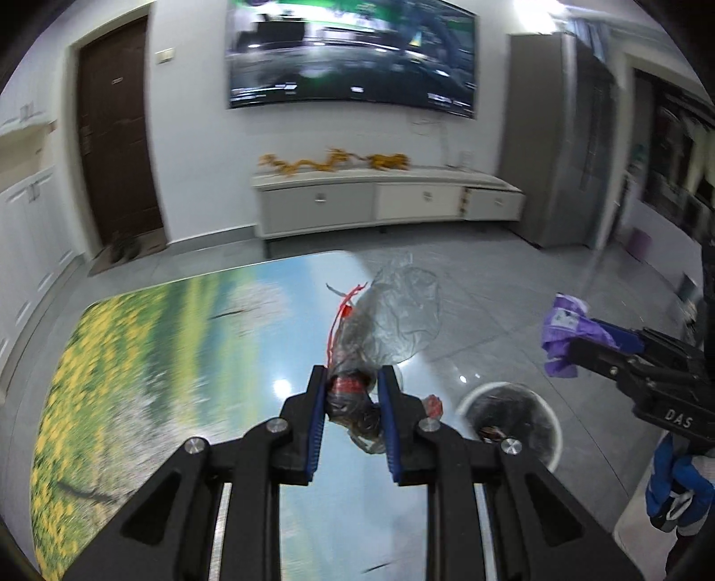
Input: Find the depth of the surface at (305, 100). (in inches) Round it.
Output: 45 inches
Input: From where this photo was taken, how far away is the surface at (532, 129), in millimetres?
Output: 1374 millimetres
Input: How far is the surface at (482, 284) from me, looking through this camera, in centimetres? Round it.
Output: 128 centimetres
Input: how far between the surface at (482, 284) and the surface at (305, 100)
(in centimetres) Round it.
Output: 134 centimetres
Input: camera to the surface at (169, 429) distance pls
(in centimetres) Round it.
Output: 22 centimetres
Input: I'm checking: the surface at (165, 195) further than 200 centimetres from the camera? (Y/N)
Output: N
